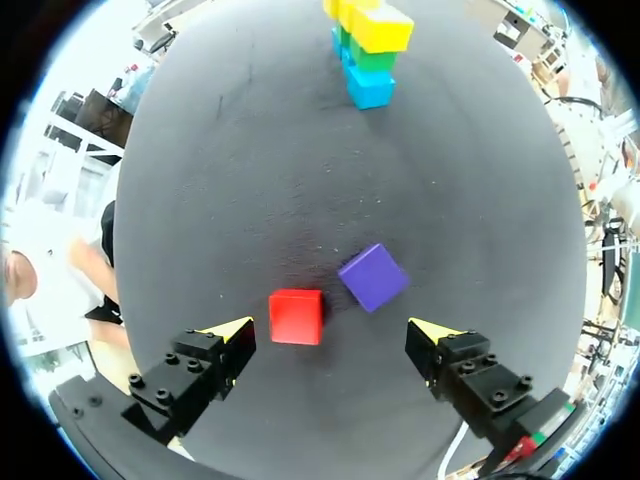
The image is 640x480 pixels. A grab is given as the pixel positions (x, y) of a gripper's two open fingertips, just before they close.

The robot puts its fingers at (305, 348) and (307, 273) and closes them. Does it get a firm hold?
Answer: Yes

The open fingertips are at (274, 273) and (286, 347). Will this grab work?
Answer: Yes

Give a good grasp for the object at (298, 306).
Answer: [[265, 311], [338, 312]]

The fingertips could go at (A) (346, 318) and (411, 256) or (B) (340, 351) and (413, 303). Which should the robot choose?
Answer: A

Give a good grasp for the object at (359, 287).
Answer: [[337, 298], [399, 251]]

